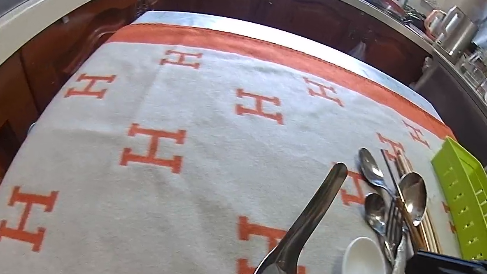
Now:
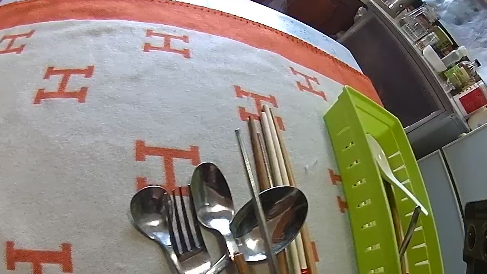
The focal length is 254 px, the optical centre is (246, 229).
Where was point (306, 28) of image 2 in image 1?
[398, 84]
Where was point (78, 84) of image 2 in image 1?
[272, 109]
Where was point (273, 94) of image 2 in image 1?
[400, 141]
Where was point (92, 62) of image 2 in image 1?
[275, 94]
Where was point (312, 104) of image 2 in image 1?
[422, 150]
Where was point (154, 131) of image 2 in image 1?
[341, 158]
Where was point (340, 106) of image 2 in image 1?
[443, 153]
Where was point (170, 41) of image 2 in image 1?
[324, 90]
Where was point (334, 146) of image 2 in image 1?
[441, 184]
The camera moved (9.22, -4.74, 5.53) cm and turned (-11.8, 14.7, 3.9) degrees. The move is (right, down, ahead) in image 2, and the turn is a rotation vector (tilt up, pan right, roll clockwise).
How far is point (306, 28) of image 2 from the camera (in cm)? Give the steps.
Match in image 1: (398, 84)
Lens distortion: too large to triangulate
Depth: about 35.6 cm
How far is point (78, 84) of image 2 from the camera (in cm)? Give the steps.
Match in image 1: (272, 109)
Lens distortion: too large to triangulate
Depth: about 14.2 cm
